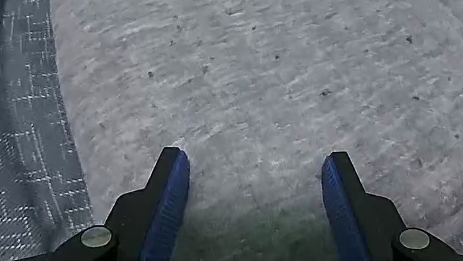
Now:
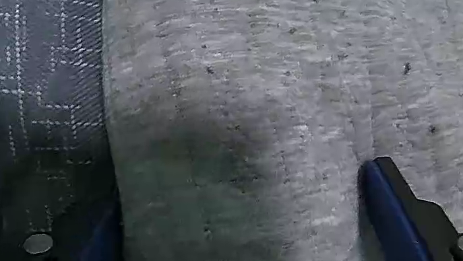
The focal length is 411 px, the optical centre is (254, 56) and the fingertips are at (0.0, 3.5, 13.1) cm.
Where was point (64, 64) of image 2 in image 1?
[72, 152]
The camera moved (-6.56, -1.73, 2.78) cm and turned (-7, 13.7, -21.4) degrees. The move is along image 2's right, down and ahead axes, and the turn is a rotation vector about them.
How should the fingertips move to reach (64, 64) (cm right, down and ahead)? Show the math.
Match in image 1: (72, 152)
Lens distortion: too large to triangulate
Estimated depth: about 11.1 cm
Right of the camera: about -5.5 cm
Down from the camera: about 0.2 cm
Offset = (right, down, depth) - fingertips = (-5.5, 0.2, 11.1) - (0.0, 3.5, 13.1) = (-5.5, -3.3, -2.0) cm
Would closing now pinch that exact spot? no
